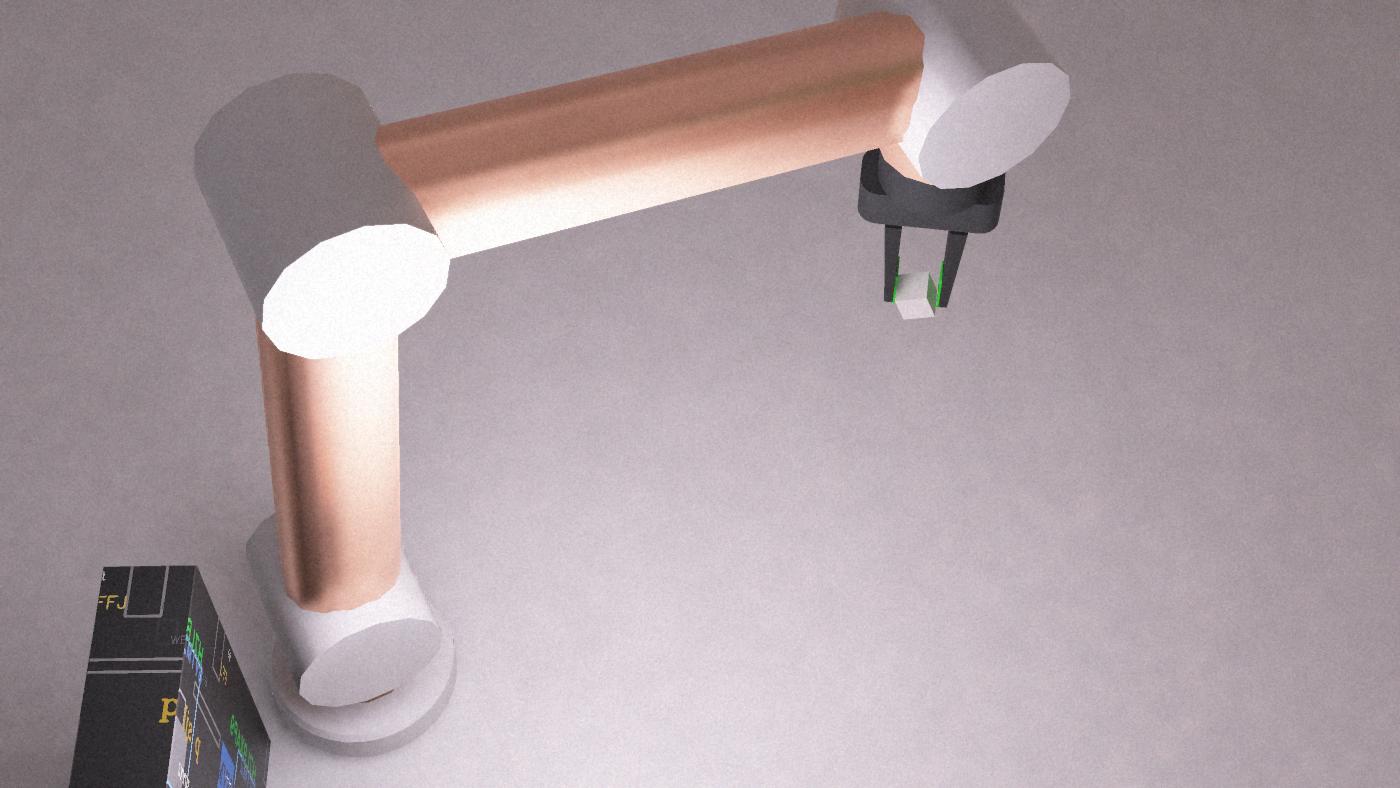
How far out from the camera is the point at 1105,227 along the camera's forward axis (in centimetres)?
179.0

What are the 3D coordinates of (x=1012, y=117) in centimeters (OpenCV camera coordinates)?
(18.9, -16.7, 123.9)

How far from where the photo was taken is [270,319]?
1072 mm

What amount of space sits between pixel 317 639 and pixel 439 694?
0.509 ft

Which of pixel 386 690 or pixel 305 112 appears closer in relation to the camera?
pixel 305 112

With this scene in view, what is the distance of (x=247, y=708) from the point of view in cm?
144.0

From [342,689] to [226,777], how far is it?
4.07 inches

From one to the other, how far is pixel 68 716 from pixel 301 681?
0.814 ft

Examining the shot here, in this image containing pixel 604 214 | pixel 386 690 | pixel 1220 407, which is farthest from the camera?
pixel 1220 407

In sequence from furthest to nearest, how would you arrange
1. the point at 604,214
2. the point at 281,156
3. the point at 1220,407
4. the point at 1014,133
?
the point at 1220,407
the point at 1014,133
the point at 604,214
the point at 281,156

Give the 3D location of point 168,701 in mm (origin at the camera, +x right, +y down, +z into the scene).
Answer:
(-321, 186, 1239)

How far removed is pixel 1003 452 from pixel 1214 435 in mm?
175

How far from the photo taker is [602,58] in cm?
189.3

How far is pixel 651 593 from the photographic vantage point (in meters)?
1.59

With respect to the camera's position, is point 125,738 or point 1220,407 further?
point 1220,407

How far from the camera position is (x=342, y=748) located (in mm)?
1501

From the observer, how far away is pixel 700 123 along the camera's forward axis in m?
1.16

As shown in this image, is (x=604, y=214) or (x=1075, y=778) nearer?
(x=604, y=214)

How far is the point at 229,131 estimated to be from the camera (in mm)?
1092

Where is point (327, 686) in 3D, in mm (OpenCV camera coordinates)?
(-257, 202, 1417)

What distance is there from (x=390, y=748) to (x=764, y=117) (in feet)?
1.97

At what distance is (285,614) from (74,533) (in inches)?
11.83

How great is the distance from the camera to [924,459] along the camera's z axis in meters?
1.66
